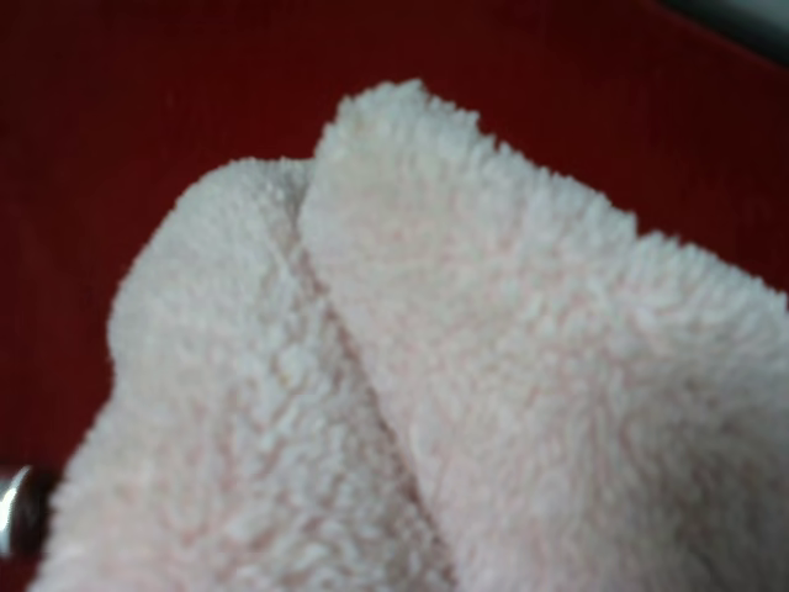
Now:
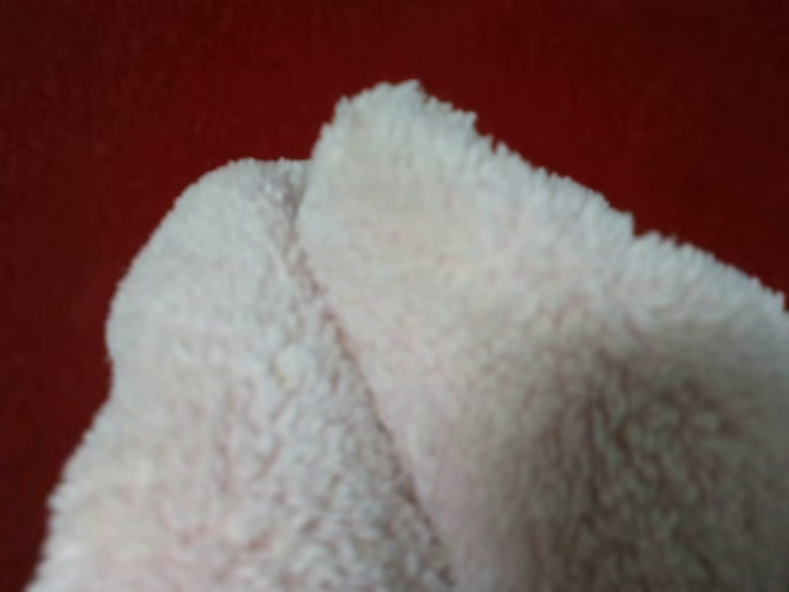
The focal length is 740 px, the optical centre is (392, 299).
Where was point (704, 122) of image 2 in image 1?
[552, 80]
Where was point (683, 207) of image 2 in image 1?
[553, 134]
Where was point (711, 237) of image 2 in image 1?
[577, 148]
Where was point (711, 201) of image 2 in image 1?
[570, 126]
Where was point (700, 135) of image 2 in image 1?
[551, 88]
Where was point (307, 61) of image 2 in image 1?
[301, 104]
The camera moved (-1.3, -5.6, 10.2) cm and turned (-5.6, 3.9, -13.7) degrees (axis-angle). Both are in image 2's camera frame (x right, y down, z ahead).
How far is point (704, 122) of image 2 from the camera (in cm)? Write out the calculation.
Same point in image 1: (552, 80)
Lens distortion: small
Corrected for the turn = (552, 80) rotated by (5.6, -3.9, 13.7) degrees = (561, 43)
Shift in x = 561 - 704 = -143 px
Pixels from centre = 561 - 392 = 169 px
Depth = (focal length * move right - pixels from centre * move ahead) / shift = (740 * (-1.3) - 169 * 10.2) / (-143) = (-962 - 1723.8) / (-143) = -2685.8 / (-143) = 18.8 cm
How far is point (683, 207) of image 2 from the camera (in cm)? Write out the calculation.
Same point in image 1: (553, 134)
Lens distortion: small
Corrected for the turn = (553, 134) rotated by (5.6, -3.9, 13.7) degrees = (548, 98)
Shift in x = 548 - 683 = -135 px
Pixels from centre = 548 - 392 = 156 px
Depth = (focal length * move right - pixels from centre * move ahead) / shift = (740 * (-1.3) - 156 * 10.2) / (-135) = (-962 - 1591.2) / (-135) = -2553.2 / (-135) = 18.9 cm
